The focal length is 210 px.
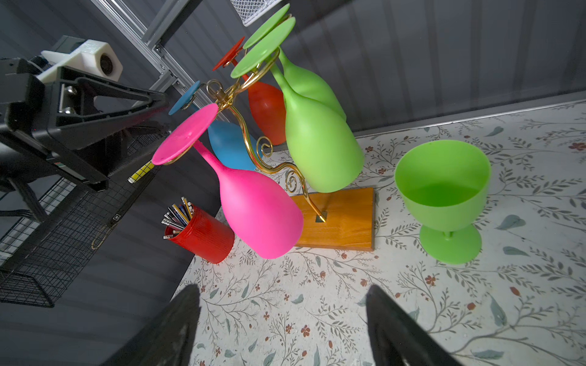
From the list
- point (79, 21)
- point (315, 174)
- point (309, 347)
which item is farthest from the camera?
point (79, 21)

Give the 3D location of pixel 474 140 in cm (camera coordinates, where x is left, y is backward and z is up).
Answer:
(-35.6, -37.8, 6.6)

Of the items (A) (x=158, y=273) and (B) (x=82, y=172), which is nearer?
(B) (x=82, y=172)

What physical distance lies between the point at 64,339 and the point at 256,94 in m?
0.699

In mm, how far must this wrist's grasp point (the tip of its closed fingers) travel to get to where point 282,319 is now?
365

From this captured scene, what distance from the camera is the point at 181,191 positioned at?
0.695m

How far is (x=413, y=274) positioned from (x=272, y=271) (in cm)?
27.9

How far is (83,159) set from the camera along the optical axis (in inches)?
6.74

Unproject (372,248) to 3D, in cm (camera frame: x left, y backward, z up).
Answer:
(-16.0, -36.3, -11.7)

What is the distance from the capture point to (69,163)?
16.8 centimetres

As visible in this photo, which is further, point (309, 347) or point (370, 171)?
point (370, 171)

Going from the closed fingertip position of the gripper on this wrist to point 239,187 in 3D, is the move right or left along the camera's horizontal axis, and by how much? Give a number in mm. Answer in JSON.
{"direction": "left", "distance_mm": 45}

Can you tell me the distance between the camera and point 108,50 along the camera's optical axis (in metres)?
0.226

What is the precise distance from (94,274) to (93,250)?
147mm

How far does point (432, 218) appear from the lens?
0.220 m

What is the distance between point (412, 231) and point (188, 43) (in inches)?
27.44

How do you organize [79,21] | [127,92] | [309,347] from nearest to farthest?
[127,92]
[309,347]
[79,21]

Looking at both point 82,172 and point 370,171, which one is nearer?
point 82,172

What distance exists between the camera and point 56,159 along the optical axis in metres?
0.160

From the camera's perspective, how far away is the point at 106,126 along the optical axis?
0.535 feet

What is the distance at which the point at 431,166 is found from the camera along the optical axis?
25.9 cm

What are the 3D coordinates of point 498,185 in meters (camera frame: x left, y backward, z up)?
(-0.339, -0.321, -0.010)

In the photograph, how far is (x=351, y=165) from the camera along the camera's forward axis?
9.67 inches

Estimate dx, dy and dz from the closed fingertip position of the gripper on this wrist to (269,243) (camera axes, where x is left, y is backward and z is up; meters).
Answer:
(0.015, -0.154, -0.023)

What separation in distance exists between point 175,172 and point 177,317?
69.3 cm

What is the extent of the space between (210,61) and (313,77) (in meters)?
0.442

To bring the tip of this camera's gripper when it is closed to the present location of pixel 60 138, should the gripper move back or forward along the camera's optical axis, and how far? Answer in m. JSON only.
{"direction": "forward", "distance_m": 0.054}
